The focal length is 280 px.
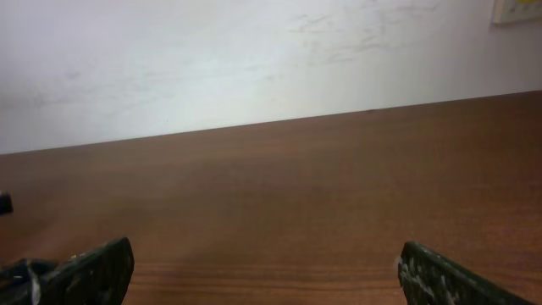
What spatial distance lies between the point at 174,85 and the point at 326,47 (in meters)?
0.340

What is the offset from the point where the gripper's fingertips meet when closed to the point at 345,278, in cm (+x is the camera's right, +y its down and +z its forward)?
(7.6, 8.8, 17.2)

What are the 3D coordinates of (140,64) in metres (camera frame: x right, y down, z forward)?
(-0.282, -0.191, 0.599)

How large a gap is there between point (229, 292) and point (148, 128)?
518mm

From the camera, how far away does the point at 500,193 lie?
1.077 ft

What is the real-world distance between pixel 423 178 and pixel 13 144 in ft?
3.203

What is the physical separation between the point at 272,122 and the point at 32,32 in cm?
55.0

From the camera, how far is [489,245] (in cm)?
27.2

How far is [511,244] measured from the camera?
0.269 metres

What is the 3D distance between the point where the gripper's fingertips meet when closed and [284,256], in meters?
0.223

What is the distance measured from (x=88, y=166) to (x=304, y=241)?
519 mm

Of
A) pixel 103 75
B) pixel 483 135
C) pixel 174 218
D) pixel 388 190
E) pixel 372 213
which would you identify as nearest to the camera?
pixel 372 213

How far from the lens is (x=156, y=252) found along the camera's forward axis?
338 millimetres

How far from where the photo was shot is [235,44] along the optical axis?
560 mm

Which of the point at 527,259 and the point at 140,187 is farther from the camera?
the point at 140,187

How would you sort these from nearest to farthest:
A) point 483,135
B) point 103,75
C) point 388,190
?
point 388,190, point 483,135, point 103,75

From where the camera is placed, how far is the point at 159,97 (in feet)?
2.077

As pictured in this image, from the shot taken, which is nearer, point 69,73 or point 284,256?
point 284,256

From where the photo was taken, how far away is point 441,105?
56.2cm

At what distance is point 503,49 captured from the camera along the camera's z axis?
1.701ft

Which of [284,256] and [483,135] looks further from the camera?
[483,135]

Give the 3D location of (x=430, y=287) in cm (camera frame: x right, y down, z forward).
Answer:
(4.6, 3.9, 7.8)

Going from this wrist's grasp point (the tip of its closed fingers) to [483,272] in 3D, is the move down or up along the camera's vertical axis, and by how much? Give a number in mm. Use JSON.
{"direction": "down", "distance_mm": 75}

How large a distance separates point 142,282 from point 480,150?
19.39 inches

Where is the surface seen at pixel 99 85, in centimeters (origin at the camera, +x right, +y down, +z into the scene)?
(-39.2, -15.4, 63.1)

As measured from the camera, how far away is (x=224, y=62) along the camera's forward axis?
1.900ft

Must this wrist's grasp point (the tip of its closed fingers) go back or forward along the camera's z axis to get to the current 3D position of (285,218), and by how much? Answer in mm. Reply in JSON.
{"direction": "forward", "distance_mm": 259}
